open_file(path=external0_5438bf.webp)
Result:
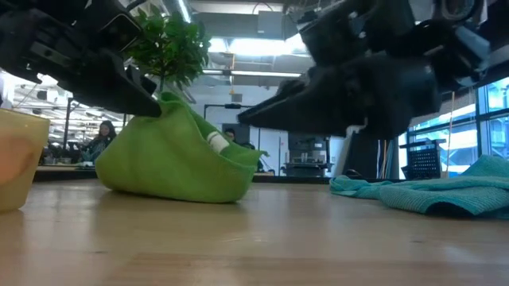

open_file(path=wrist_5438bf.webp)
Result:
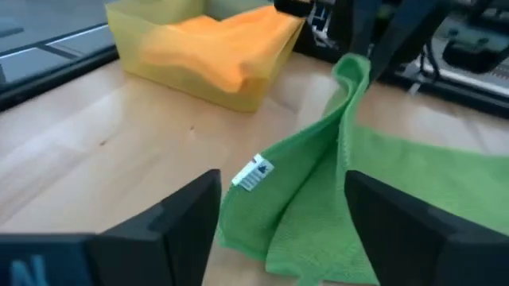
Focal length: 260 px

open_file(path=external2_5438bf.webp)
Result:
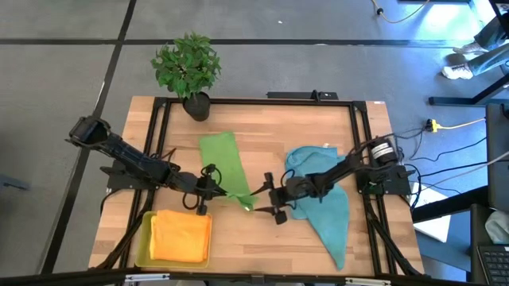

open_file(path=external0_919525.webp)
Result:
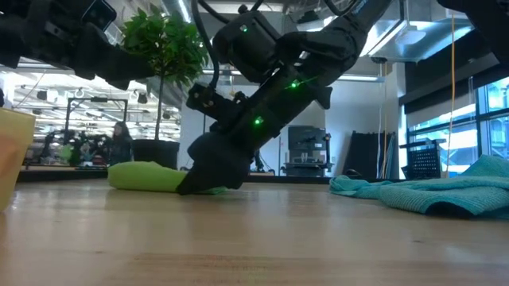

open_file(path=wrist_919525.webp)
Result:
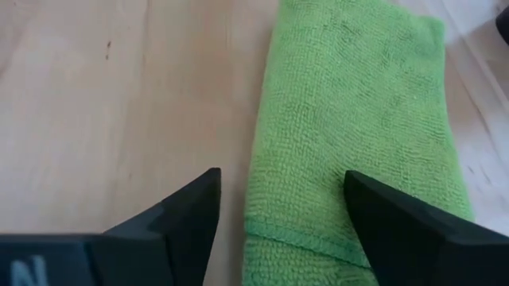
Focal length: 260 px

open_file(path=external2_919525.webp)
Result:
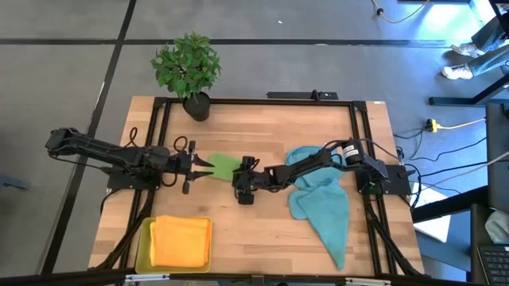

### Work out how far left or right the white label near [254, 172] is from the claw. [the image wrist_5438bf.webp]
left: 1.1 centimeters

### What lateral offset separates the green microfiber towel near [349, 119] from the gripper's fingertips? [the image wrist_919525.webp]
right: 3.5 centimeters

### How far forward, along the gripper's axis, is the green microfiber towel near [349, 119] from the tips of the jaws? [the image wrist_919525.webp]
~2.4 centimeters

